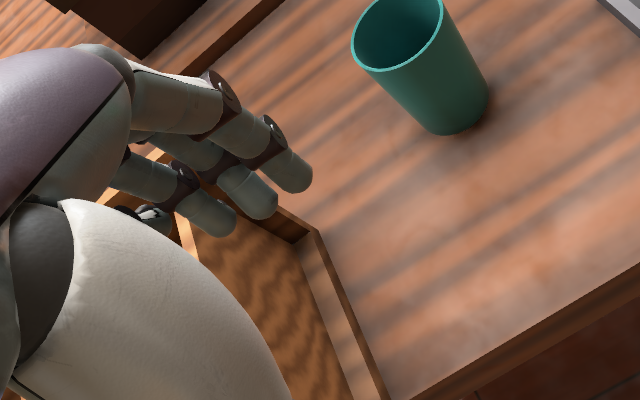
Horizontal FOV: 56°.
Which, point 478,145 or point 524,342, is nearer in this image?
point 524,342

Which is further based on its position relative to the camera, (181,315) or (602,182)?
(602,182)

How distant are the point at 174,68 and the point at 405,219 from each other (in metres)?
0.31

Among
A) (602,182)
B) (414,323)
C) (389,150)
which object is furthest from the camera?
(389,150)

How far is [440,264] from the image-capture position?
38.2cm

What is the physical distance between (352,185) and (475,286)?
0.12m

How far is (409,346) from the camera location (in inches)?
14.64

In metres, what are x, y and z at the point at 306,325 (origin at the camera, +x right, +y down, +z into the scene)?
(-0.008, 0.076, 0.370)

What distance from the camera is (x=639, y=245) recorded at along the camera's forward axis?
32.2 cm

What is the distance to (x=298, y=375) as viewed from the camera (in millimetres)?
324

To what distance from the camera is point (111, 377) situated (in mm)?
81

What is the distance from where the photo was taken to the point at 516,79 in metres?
0.40

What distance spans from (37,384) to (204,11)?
22.82 inches

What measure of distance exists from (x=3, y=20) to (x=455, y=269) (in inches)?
35.03

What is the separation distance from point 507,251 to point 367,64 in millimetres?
142

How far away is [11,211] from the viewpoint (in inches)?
3.04

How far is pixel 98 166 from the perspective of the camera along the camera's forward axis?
0.10m

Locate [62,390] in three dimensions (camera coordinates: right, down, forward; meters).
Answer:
(-0.034, 0.025, 0.080)

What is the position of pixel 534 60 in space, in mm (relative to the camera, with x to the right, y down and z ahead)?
(141, -92, 401)

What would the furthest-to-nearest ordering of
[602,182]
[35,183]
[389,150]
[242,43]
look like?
[242,43]
[389,150]
[602,182]
[35,183]

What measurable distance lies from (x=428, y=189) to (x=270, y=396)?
322 millimetres

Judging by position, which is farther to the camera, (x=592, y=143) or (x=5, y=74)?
(x=592, y=143)

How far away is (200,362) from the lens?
87 millimetres
